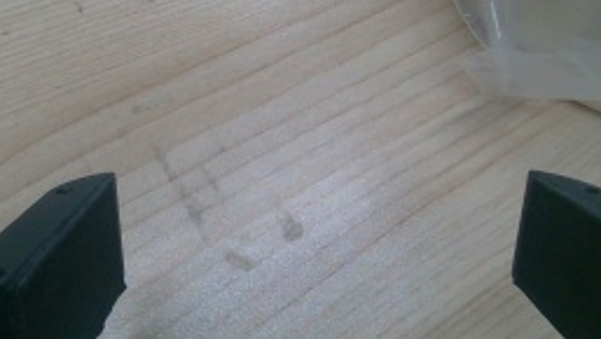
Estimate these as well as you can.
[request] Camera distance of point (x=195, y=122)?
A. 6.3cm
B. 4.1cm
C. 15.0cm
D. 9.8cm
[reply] C
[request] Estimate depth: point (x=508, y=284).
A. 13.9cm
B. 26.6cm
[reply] A
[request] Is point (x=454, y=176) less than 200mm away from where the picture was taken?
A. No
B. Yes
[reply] B
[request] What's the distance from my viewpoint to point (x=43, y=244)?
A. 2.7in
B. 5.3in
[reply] A
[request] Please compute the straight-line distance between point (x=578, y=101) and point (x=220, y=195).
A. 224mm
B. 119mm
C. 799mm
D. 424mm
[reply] B
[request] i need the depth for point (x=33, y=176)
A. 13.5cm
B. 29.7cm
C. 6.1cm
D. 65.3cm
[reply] A
